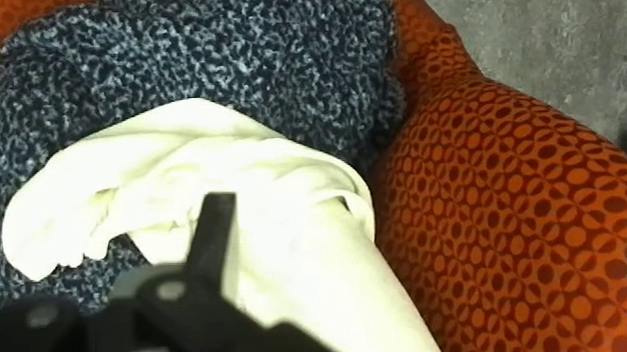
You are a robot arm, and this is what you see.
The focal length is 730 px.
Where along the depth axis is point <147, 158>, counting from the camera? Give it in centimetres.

63.2 centimetres.

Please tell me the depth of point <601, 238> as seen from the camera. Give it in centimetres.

43.4 centimetres.

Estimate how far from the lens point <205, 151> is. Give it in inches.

24.9 inches.

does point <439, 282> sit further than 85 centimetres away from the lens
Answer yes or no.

No.

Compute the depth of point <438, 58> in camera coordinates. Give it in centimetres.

78.5 centimetres.

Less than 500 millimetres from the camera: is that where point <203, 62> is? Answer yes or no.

No.

